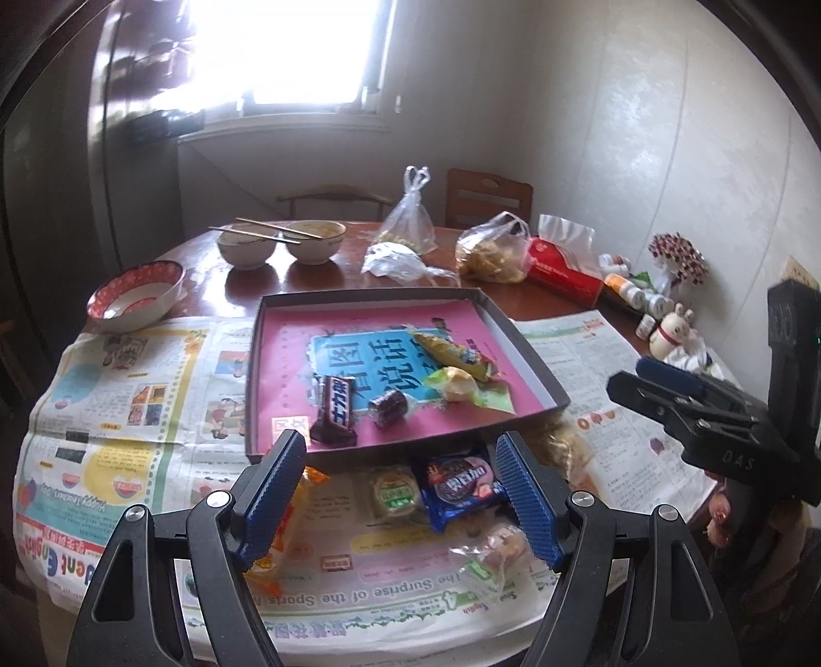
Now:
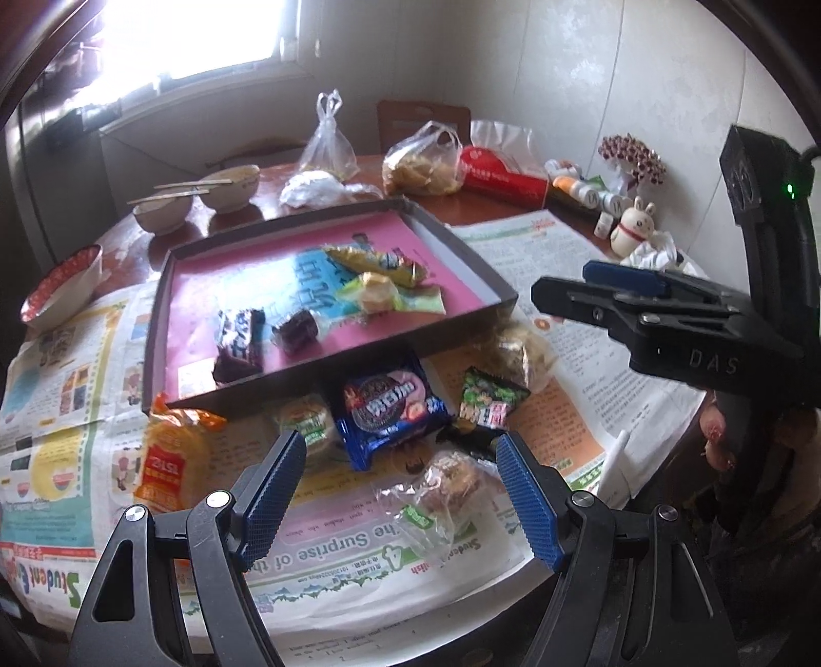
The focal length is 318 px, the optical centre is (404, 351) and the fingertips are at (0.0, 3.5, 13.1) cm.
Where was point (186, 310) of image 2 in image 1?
[277, 361]
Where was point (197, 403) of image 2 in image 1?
[304, 459]
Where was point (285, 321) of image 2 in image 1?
[382, 399]
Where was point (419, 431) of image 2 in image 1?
[484, 506]
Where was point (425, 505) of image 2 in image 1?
[488, 562]
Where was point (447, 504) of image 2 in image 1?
[503, 563]
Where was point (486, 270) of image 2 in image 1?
[546, 374]
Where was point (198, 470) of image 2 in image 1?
[301, 516]
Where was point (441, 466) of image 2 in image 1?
[502, 535]
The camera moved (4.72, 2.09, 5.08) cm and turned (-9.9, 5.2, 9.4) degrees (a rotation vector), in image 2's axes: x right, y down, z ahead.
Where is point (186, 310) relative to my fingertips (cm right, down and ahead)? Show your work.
Same point in image 1: (277, 361)
Lens distortion: too large to triangulate
Estimated depth ≈ 25.2 cm
Right of the camera ≈ -21.1 cm
Down from the camera ≈ -4.0 cm
From the fingertips = (right, down, depth) − fingertips = (-21.1, -4.0, 25.2) − (0.0, 3.5, 13.1) = (-21.1, -7.5, 12.1) cm
Between the fingers? no
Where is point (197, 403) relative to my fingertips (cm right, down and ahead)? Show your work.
Same point in image 1: (304, 459)
Lens distortion: too large to triangulate
Estimated depth ≈ 16.6 cm
Right of the camera ≈ -12.9 cm
Down from the camera ≈ 3.2 cm
From the fingertips = (right, down, depth) − fingertips = (-12.9, 3.2, 16.6) − (0.0, 3.5, 13.1) = (-12.9, -0.3, 3.5) cm
Between the fingers? no
